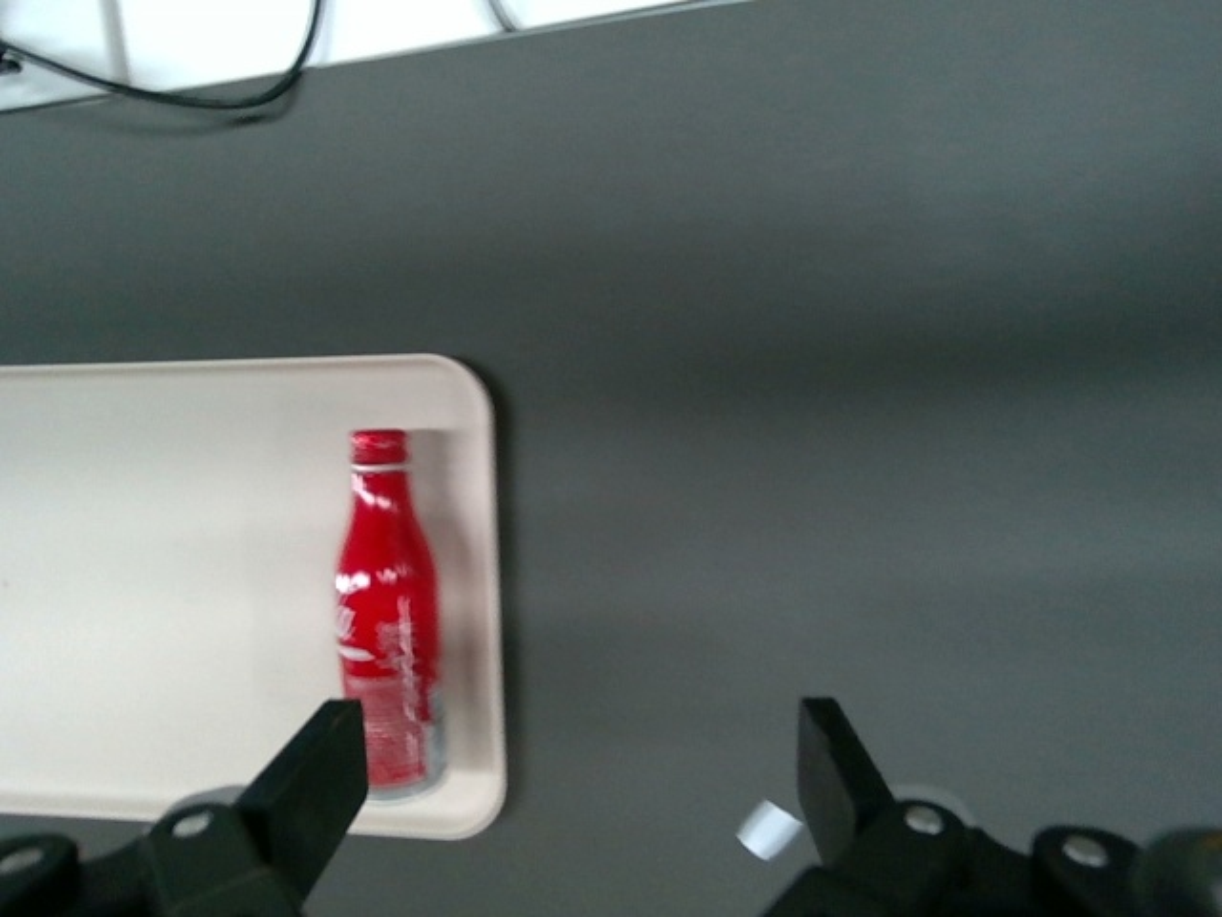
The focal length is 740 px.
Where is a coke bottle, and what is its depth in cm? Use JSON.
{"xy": [386, 612], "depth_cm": 38.0}
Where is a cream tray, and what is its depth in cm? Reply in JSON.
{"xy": [174, 575], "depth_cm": 43.2}
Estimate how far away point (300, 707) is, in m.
0.426
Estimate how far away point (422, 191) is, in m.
0.403
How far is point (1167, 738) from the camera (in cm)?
37.0
